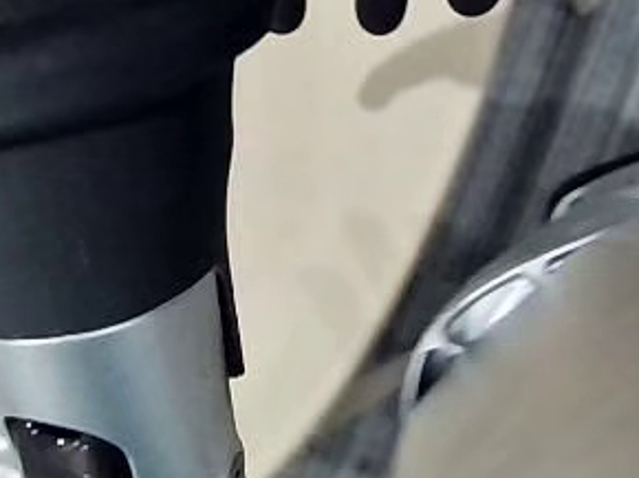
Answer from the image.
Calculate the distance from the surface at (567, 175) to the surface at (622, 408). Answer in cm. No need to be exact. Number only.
50

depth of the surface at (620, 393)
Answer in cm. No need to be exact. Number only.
16

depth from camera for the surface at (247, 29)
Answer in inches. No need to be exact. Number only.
2

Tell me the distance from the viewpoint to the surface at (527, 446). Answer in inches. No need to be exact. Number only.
6

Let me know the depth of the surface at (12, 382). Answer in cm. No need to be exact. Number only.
7

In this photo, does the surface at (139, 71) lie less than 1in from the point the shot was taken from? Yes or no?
No

